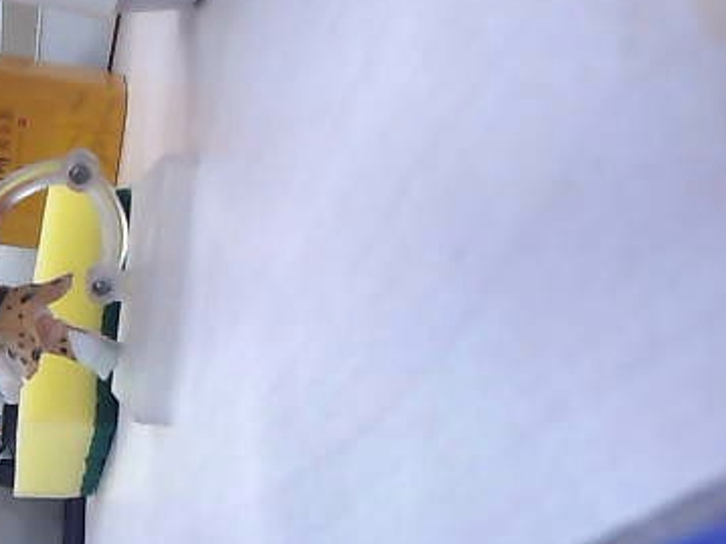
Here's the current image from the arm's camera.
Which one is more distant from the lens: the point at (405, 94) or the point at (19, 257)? The point at (19, 257).
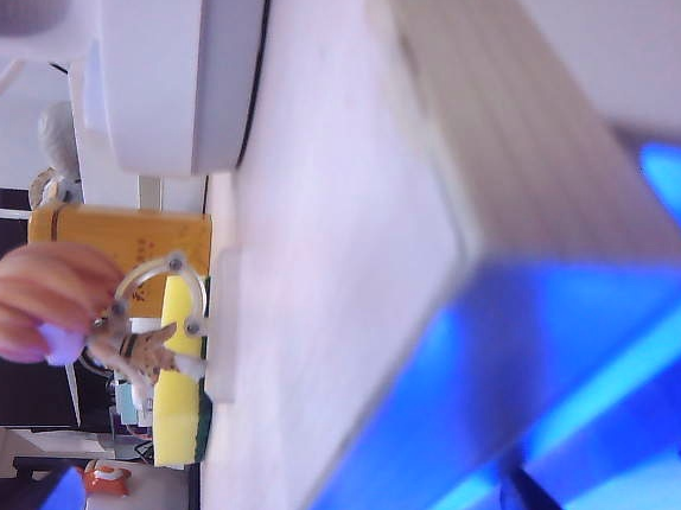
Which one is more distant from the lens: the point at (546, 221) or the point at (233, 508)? The point at (233, 508).
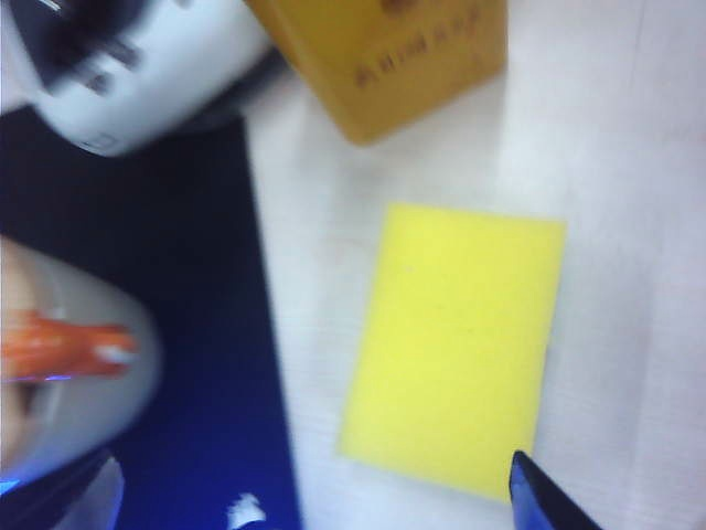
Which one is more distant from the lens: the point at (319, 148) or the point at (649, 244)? The point at (319, 148).
